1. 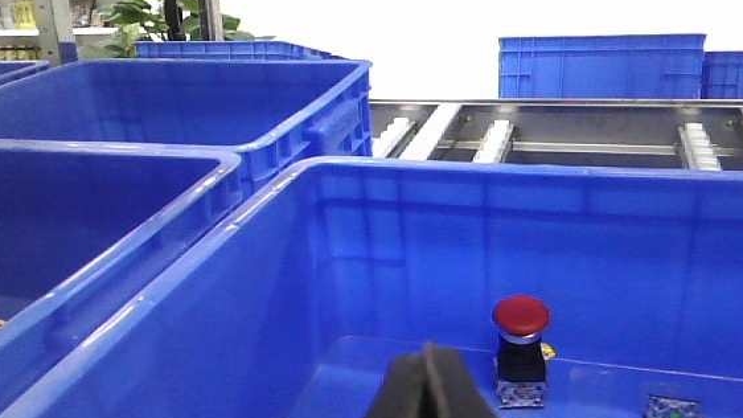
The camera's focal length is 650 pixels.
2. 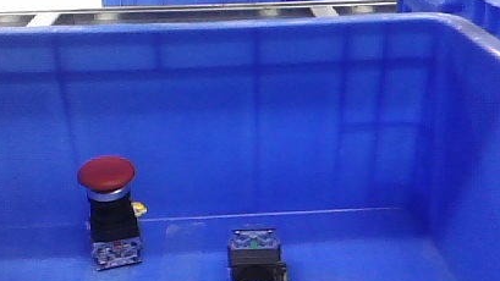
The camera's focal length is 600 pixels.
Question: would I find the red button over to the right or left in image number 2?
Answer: left

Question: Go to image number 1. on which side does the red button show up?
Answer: right

